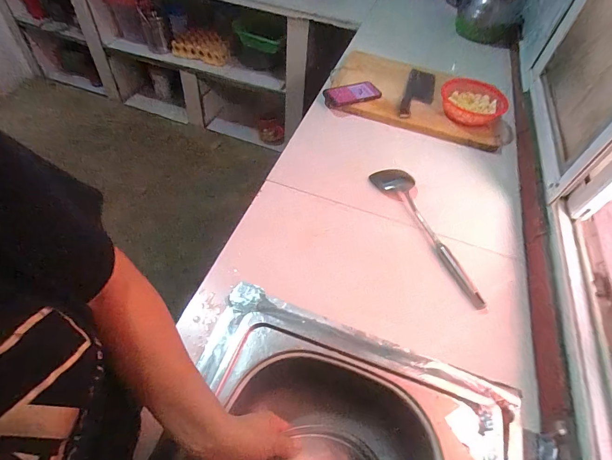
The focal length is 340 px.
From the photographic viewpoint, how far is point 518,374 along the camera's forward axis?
561 millimetres

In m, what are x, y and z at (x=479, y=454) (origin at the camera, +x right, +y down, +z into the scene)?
(0.249, 0.322, 0.488)

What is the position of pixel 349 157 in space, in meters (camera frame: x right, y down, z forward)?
(0.111, -0.186, 0.868)

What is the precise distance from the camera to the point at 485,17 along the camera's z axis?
1.314 m

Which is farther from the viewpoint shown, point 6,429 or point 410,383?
point 410,383

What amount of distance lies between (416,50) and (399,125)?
27.97 inches

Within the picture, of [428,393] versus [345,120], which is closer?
[428,393]

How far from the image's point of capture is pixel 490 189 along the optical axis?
83.3cm

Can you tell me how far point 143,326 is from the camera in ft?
1.150

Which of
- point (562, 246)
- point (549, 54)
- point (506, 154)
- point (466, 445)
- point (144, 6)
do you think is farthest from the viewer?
point (144, 6)

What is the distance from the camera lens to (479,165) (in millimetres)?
887

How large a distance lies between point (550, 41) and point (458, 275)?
87.9 cm

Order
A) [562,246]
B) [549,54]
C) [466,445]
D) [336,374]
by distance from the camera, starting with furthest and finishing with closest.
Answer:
[549,54] > [562,246] > [336,374] > [466,445]

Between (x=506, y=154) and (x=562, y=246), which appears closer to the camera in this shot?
(x=562, y=246)

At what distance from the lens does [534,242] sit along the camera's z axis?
2.336 ft

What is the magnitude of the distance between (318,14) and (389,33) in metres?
0.307

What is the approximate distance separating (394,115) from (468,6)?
0.779m

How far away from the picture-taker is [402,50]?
1.446 meters

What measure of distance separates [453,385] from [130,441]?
1.546 ft

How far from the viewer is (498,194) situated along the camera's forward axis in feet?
2.712

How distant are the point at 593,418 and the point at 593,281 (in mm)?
260

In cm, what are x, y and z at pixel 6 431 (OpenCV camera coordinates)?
(-17.7, 11.9, 20.0)

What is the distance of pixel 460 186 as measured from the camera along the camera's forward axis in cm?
82.6
